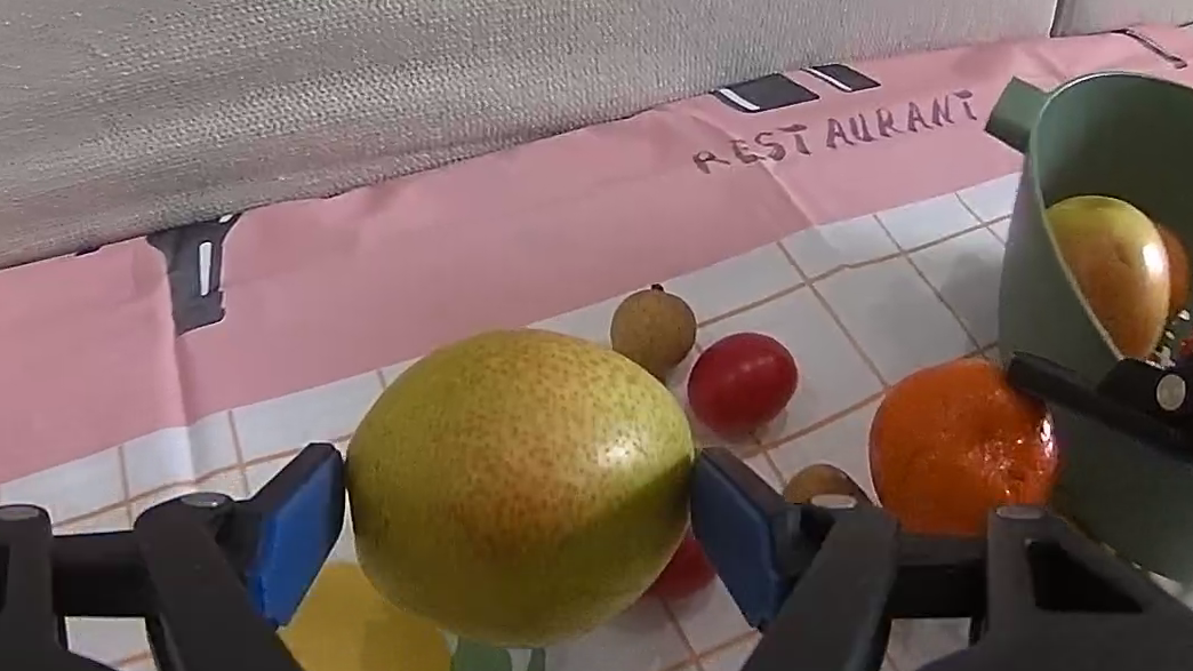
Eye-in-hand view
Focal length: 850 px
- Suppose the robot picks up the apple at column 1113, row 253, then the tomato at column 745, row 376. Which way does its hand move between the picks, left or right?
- left
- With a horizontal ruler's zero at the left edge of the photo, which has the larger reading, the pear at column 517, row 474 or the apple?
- the apple
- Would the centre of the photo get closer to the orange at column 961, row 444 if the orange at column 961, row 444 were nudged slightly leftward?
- yes
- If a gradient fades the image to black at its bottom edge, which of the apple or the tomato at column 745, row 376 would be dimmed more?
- the tomato
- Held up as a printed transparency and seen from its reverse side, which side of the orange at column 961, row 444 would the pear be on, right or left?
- right
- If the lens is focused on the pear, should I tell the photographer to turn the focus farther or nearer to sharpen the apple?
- farther
